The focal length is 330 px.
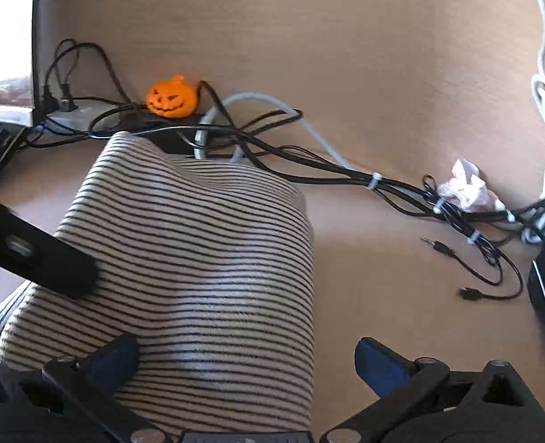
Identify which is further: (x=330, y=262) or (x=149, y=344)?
(x=330, y=262)

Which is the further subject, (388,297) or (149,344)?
(388,297)

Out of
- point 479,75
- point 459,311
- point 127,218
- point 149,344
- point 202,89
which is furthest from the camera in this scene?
point 202,89

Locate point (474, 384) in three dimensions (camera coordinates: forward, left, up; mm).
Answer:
(66, -53, -40)

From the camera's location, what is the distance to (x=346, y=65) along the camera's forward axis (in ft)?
1.009

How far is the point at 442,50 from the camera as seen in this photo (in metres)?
0.263

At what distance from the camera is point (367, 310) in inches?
8.63

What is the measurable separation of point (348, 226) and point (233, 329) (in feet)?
0.629

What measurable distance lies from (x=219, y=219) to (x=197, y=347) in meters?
0.060

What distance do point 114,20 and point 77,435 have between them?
46.6 cm

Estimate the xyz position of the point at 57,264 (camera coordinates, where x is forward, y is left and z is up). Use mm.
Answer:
(99, 76, -13)

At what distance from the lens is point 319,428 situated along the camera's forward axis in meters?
0.150

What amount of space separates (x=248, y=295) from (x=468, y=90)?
0.987 feet

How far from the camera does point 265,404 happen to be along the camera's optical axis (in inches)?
4.18

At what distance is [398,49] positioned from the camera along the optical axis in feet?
0.920

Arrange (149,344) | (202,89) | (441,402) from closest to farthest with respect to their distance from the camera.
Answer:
(441,402)
(149,344)
(202,89)

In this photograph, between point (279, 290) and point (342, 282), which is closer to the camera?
point (279, 290)

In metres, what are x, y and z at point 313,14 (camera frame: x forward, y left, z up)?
(0.288, -0.045, 0.210)

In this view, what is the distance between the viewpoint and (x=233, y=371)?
0.364ft

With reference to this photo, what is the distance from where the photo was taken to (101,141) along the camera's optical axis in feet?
1.237

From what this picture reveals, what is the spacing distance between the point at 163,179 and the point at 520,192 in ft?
1.190

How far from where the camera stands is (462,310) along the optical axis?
0.749ft

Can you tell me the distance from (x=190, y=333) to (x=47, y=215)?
0.768ft
